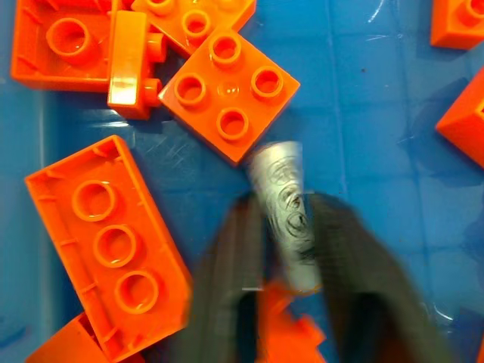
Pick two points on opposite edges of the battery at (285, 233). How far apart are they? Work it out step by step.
Physical size ≈ 4.6 cm
Endpoints: (272, 144), (294, 290)
Size in pixels = √((294 - 272)² + (290 - 144)²) = 148 px
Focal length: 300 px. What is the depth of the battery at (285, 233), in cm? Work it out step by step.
Distance from the camera = focal length × physical size / size in pixels = 300 × 4.6 / 148 = 9.3 cm
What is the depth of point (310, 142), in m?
0.11
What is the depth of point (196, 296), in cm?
6.3
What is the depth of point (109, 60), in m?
0.09
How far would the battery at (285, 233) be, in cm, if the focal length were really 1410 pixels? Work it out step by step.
Distance from the camera = focal length × physical size / size in pixels = 1410 × 4.6 / 148 = 43.8 cm
